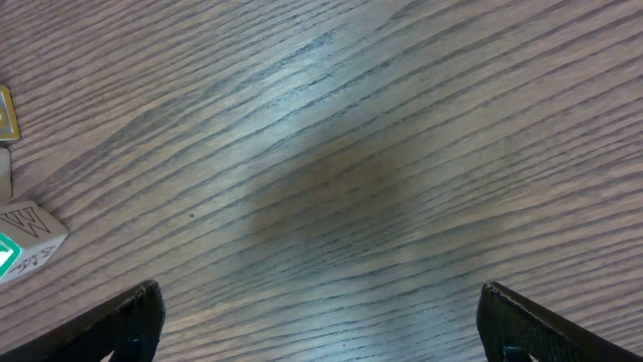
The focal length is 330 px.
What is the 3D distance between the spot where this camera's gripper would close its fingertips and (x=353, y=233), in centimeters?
9.5

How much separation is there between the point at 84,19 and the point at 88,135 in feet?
0.207

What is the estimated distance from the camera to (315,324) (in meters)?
0.197

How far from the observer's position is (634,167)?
0.174 metres

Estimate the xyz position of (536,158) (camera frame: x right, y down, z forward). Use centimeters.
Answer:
(11.8, -1.2, 17.6)

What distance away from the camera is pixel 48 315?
0.205 meters

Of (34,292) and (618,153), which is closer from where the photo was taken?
(618,153)

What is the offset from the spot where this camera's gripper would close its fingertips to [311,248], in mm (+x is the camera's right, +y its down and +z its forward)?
(-4, 5, 95)

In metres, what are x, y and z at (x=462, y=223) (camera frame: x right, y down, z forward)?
(0.081, 0.025, 0.183)

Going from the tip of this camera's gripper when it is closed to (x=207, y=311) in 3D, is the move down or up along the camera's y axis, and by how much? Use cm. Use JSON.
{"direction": "down", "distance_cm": 4.6}

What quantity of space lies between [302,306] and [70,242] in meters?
0.147

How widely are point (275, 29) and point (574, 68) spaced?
6.22 inches

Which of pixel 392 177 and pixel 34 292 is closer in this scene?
pixel 392 177

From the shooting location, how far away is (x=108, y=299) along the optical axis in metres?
0.201

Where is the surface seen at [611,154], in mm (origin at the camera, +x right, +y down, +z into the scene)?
(158, -14, 174)

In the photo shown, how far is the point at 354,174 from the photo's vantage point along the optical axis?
0.598 feet

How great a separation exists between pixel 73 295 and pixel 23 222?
0.181 feet

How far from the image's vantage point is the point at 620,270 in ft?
0.598

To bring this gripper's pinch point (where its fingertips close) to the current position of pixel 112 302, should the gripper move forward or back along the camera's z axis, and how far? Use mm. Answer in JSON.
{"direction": "back", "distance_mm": 18}

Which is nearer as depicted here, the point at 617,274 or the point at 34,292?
the point at 617,274

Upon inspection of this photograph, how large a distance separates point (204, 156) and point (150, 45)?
6.7 centimetres

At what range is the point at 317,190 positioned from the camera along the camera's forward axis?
0.606 ft

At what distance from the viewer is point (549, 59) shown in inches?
6.63

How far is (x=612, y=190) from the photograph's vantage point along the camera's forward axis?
17.6cm

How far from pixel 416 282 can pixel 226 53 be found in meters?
0.167
